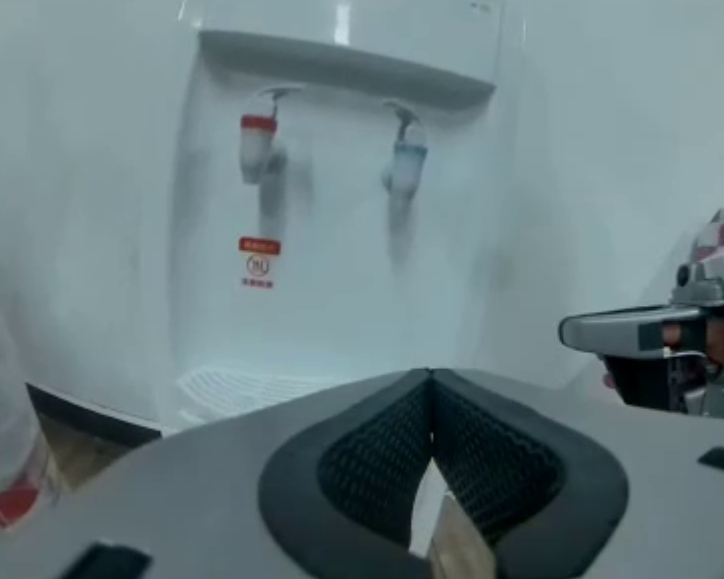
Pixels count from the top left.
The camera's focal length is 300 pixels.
**For this image, determine the depth of the taps at (257, 141). In centimetres, please. Tell me briefly.**
It's about 18.4 centimetres away.

**Guess how far pixel (480, 137) is from the lens. In centimetres, please. Tell me briefly.**
Estimated at 21.4 centimetres.

**Give the depth of pixel (584, 311) relative to the camera. In centimetres, please. Tell me briefly.**
Looks like 59.2 centimetres.

**I want the depth gap: how far behind pixel (289, 159) is pixel (317, 307)? In centimetres, please. Tell me briefly.**
Approximately 4.1 centimetres.

**If you measured straight from the taps at (257, 141) to pixel (307, 67) with a ruler, what would you get? In centimetres, please. Tell me briefly.**
7.8 centimetres or so.

**How far off is pixel (217, 149) from whoever took this picture? In centimetres, please. Tell me briefly.**
Approximately 22.2 centimetres.

